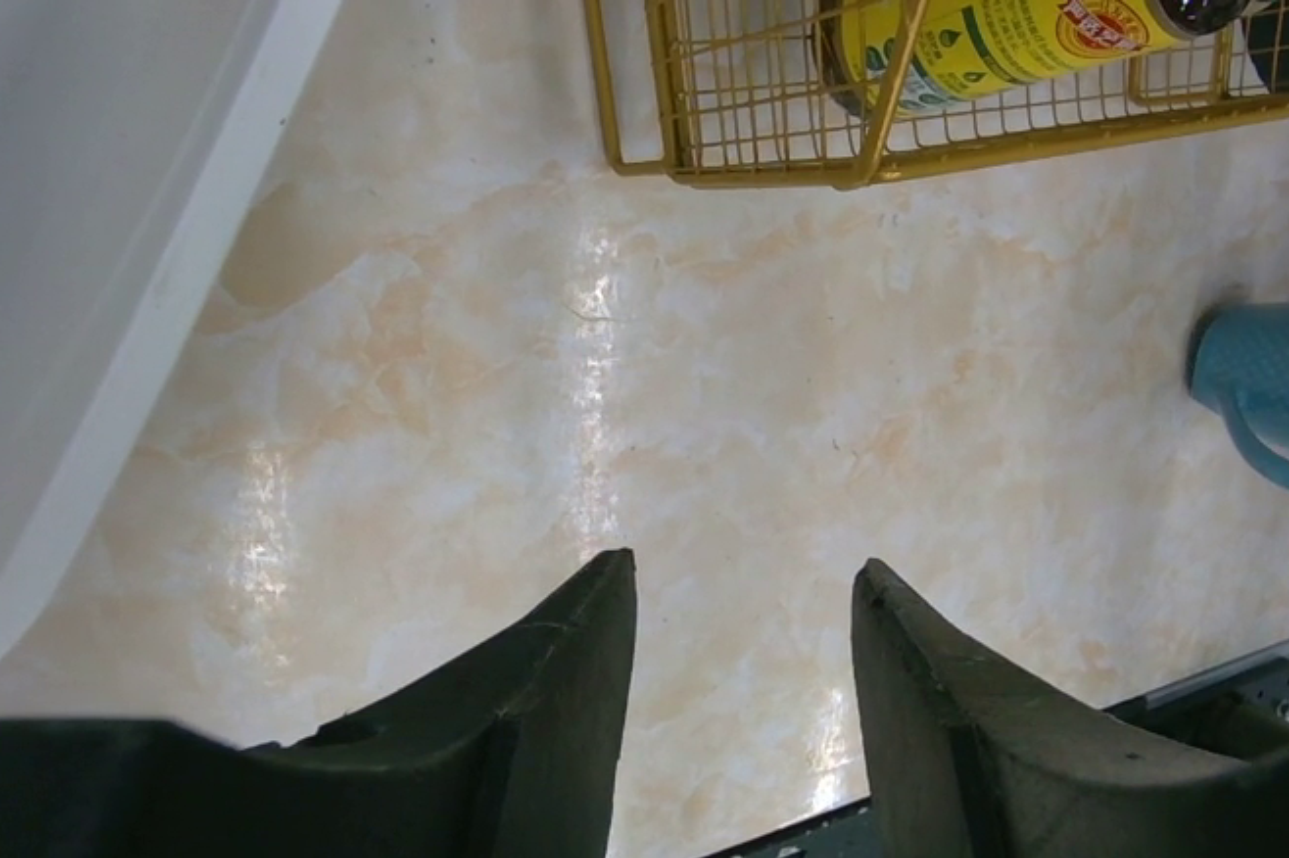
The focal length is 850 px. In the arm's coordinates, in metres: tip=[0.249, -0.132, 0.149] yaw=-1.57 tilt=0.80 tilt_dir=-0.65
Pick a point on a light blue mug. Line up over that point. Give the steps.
Light blue mug: at (1274, 357)
Where the gripper would land: (502, 434)
Error right in the picture ≈ 0.376 m
Error up in the picture ≈ 0.006 m
Picture right, in the arm's axes = (cos(yaw), sin(yaw)) = (cos(-1.57), sin(-1.57)) = (0.001, -1.000)
Picture up, in the arm's axes = (-sin(yaw), cos(yaw)) = (1.000, 0.001)
Move = error right × picture right + error up × picture up = 0.376 × (0.001, -1.000) + 0.006 × (1.000, 0.001) = (0.006, -0.376) m
Goal = tip + move = (0.249, -0.132) + (0.006, -0.376) = (0.255, -0.508) m
Distance to move = √(0.006² + (-0.376)²) = 0.376 m
Lined up before moving (within 0.02 m)? 0.376 ≥ 0.02, so no
